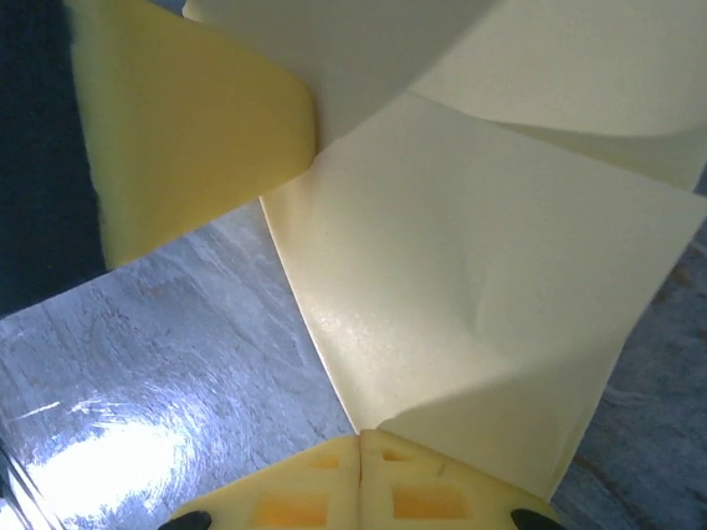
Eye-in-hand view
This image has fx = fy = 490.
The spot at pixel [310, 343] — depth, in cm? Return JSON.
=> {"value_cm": 10.0}
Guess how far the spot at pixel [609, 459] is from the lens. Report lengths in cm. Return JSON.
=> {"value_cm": 6.6}
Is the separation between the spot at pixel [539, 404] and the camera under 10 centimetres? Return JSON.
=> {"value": true}
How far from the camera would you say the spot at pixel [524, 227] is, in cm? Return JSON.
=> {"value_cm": 6.7}
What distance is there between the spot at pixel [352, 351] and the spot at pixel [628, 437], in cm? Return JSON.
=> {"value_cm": 4.7}
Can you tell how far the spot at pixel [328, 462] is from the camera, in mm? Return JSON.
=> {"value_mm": 80}
